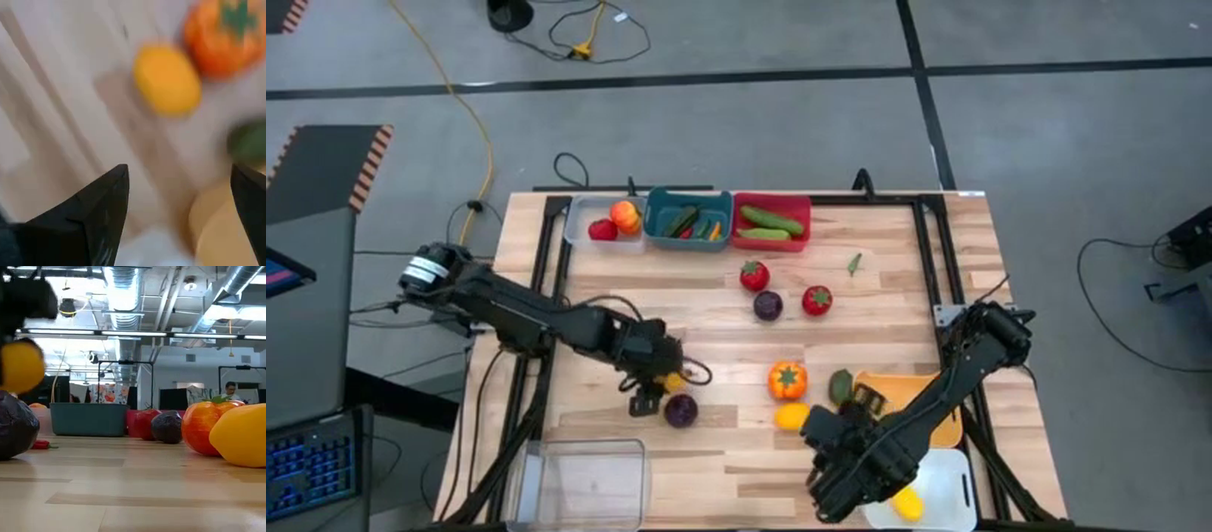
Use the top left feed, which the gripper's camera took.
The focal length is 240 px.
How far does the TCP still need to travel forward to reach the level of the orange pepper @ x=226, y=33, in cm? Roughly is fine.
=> The fingertips would come level with the orange pepper @ x=226, y=33 after a forward move of 12 centimeters.
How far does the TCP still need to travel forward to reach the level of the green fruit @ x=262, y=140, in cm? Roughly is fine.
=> The fingertips would come level with the green fruit @ x=262, y=140 after a forward move of 12 centimeters.
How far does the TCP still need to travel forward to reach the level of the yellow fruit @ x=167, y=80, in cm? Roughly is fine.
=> The fingertips would come level with the yellow fruit @ x=167, y=80 after a forward move of 11 centimeters.
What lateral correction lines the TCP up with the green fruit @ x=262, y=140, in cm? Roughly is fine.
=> The sideways correction needed to align the end effector with the green fruit @ x=262, y=140 is 9 centimeters to the right.
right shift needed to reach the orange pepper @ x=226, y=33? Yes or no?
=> yes
